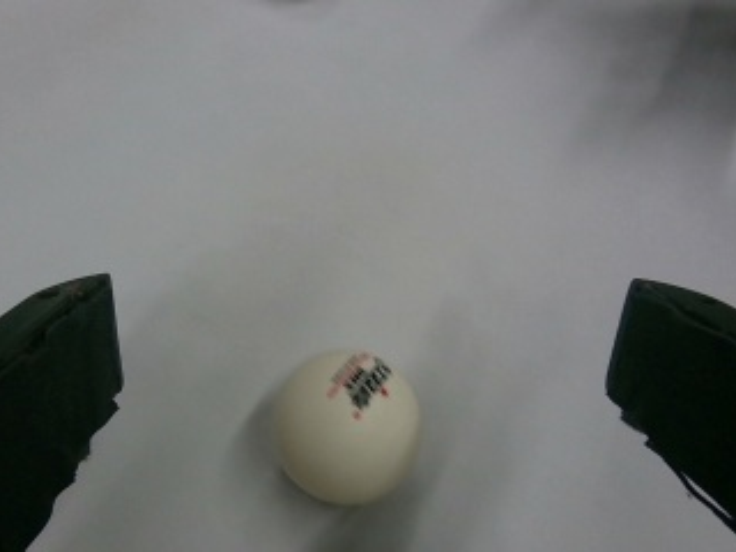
Q1. Before I do anything, I need to know how wide the white printed ping-pong ball is. I need it in cm. Leave out the unit.
A1. 3.6

Q2. Estimate depth: the white printed ping-pong ball. I need it in cm. Leave out the unit.
A2. 11.9

